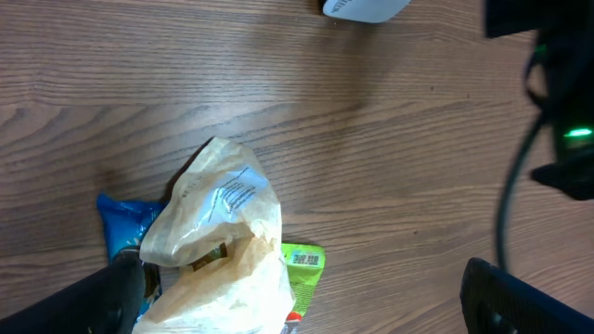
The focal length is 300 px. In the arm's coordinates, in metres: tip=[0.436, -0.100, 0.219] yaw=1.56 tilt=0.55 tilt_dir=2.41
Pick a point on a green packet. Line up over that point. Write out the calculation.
Green packet: pixel (303, 255)
Going straight down, the gripper lands at: (223, 200)
Error right in the picture ~ 0.095 m
Error up in the picture ~ -0.074 m
Picture right, in the arm's axes = (cos(yaw), sin(yaw)) = (cos(1.56), sin(1.56)) = (0.011, 1.000)
Picture up, in the arm's axes = (-sin(yaw), cos(yaw)) = (-1.000, 0.011)
Move = error right * picture right + error up * picture up = 0.095 * (0.011, 1.000) + (-0.074) * (-1.000, 0.011) = (0.075, 0.094) m
New position = tip + move = (0.436, -0.100) + (0.075, 0.094) = (0.511, -0.006) m
Distance to move = sqrt(0.075**2 + 0.094**2) = 0.120 m
Lined up to begin with (within 0.02 m)? 0.120 >= 0.02, so no
